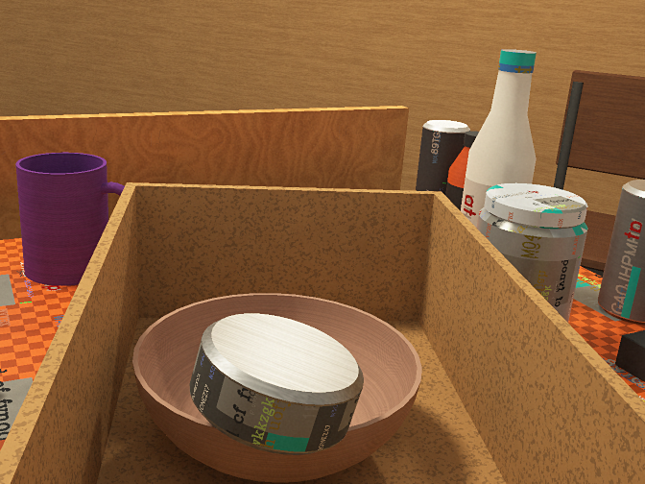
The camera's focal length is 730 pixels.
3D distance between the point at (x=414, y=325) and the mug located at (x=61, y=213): 33 cm
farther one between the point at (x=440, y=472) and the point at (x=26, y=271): The point at (x=26, y=271)
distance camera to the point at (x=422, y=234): 62 cm
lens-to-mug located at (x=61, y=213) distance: 64 cm
